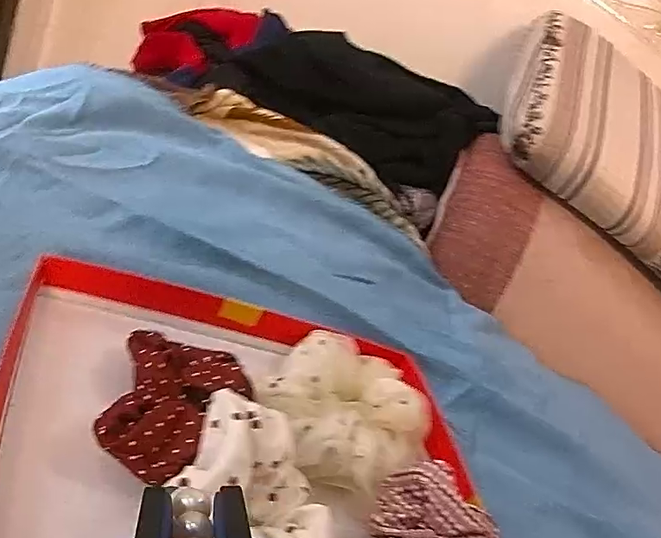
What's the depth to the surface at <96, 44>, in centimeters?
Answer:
93.9 centimeters
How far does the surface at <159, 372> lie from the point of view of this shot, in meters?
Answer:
0.230 meters
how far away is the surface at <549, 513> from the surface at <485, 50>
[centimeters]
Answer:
72.2 centimeters
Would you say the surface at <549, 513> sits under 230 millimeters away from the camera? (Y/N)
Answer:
N
